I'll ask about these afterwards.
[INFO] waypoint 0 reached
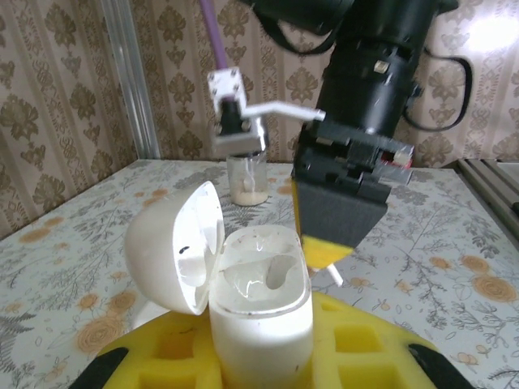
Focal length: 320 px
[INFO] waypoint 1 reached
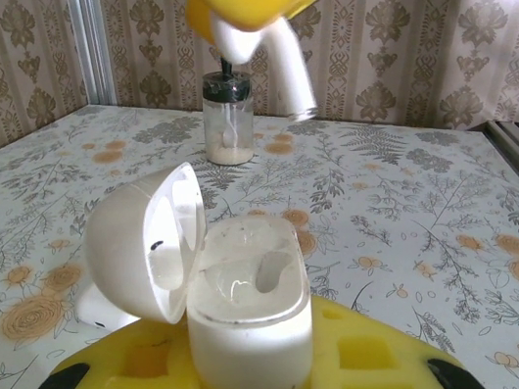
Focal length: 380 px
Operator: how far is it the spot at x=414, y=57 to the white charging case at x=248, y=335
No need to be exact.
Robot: 67cm
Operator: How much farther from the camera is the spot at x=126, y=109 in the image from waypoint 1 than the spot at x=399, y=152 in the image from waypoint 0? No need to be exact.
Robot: 53cm
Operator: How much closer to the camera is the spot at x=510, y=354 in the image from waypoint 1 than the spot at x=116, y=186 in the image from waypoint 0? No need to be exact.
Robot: 38cm
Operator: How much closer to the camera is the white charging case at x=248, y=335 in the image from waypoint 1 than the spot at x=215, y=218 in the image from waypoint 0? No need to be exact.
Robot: 3cm
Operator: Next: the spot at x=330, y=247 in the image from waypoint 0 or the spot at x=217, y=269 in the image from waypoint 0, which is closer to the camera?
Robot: the spot at x=217, y=269 in the image from waypoint 0
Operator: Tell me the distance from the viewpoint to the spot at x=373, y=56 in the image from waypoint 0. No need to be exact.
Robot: 19cm
